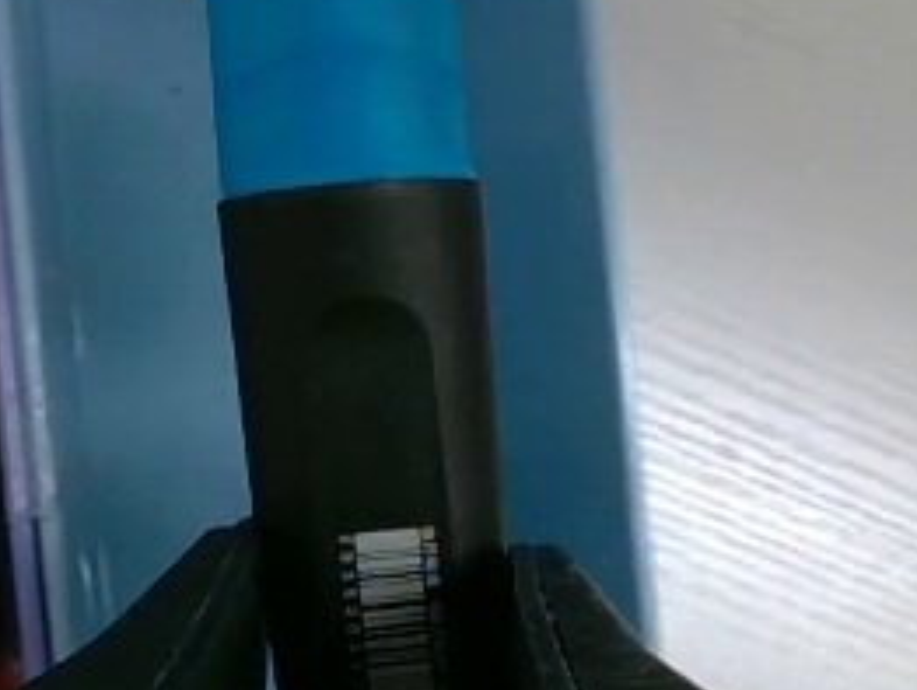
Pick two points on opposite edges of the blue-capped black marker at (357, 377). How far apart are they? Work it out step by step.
True span ≈ 2.4 cm
Edge pixels: (242, 390), (490, 363)
Apparent span = √((490 - 242)² + (390 - 363)²) = 249 px
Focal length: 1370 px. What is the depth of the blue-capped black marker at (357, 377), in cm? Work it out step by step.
Distance = focal length × true span / apparent span = 1370 × 2.4 / 249 = 13.2 cm
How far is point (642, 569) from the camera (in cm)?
17.2
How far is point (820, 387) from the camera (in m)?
0.26
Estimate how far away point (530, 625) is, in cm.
11.5
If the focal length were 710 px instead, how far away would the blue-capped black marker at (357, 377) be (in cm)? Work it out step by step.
Distance = focal length × true span / apparent span = 710 × 2.4 / 249 = 6.8 cm
